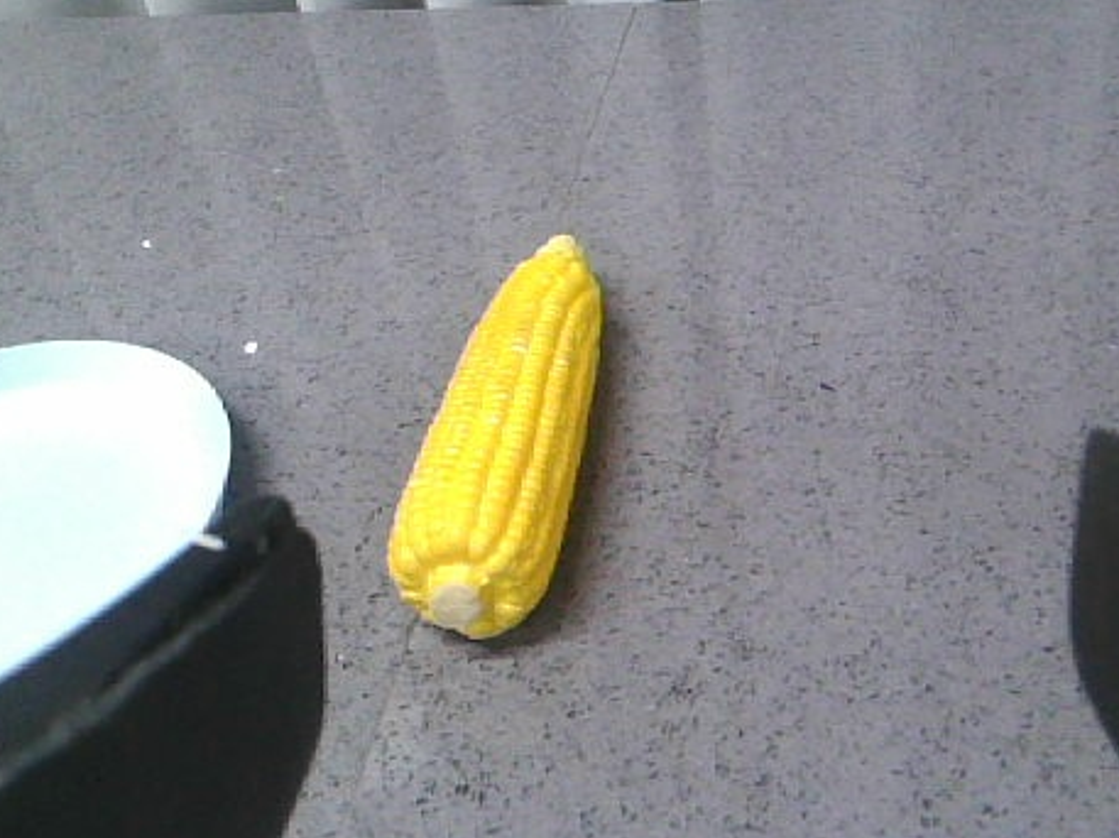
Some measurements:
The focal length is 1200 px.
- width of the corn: 0.047 metres
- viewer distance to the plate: 0.436 metres
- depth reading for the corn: 0.347 metres
